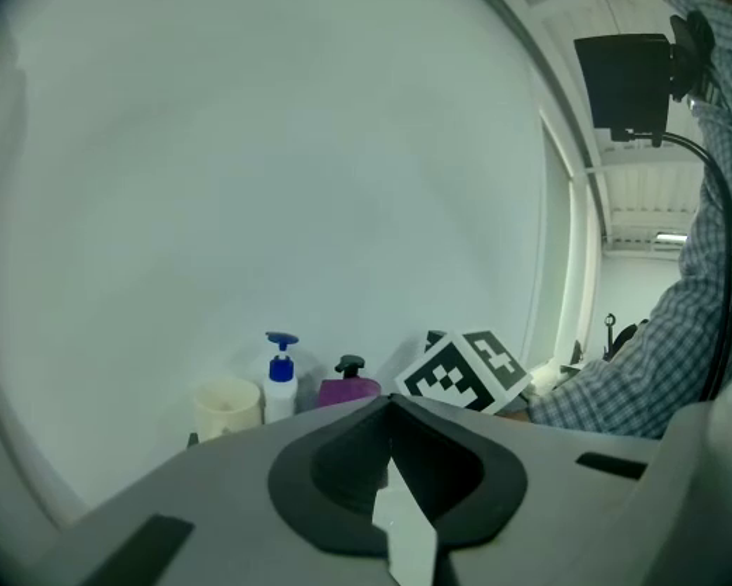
Q: Is the spot at (x=269, y=183) set back farther from the camera than the spot at (x=425, y=219)?
A: no
Q: How far from the camera would you say the spot at (x=288, y=288) is?
A: 305 millimetres
Q: depth of the spot at (x=243, y=146)
A: 243 millimetres
Q: Checking: how far is the spot at (x=544, y=135) from my camera right now?
A: 1124 millimetres
Q: is the spot at (x=288, y=315) further away than 200 millimetres from cam
A: yes
Q: Estimate the distance between the camera and the spot at (x=408, y=460).
A: 83 millimetres
Q: Tell me the distance between the spot at (x=288, y=315) and the spot at (x=425, y=219).
A: 317 millimetres
